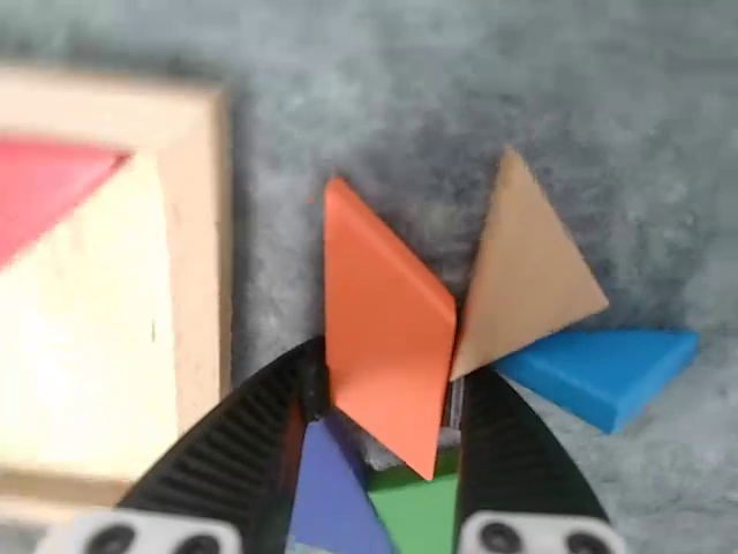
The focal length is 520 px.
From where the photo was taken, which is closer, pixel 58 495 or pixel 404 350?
pixel 404 350

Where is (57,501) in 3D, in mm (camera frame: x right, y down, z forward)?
(-87, 60, 140)

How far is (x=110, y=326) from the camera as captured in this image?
4.50 inches

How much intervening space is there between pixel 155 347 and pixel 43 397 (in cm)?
3.6

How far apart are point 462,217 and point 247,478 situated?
5.9 cm

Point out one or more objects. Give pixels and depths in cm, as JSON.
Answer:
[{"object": "tan triangle", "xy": [525, 278], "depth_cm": 9.8}]

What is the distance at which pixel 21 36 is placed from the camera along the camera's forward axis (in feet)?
0.275

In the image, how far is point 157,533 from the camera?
71 mm

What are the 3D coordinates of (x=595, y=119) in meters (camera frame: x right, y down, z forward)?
(0.036, -0.026, 0.087)

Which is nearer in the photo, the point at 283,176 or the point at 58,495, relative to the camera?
the point at 283,176

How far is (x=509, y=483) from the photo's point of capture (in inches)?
3.28

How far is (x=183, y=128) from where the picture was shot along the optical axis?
0.084 m

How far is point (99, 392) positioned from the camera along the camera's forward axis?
12.5cm

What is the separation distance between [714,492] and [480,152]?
0.118m

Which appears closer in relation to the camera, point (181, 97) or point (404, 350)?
point (181, 97)

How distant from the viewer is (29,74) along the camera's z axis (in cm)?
8.0

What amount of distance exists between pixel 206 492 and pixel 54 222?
0.055 m

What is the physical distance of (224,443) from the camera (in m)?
0.090
